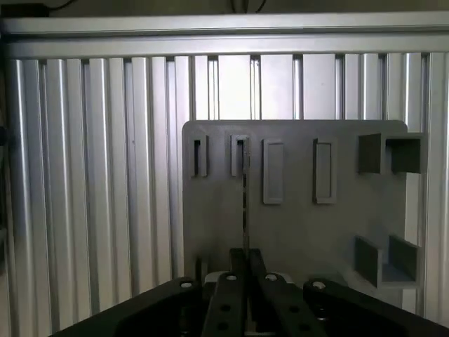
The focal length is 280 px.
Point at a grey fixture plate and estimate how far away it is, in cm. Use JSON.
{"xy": [304, 236], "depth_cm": 25.5}
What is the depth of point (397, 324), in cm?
7.7
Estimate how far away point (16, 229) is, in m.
0.26
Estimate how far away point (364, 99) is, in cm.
25.8
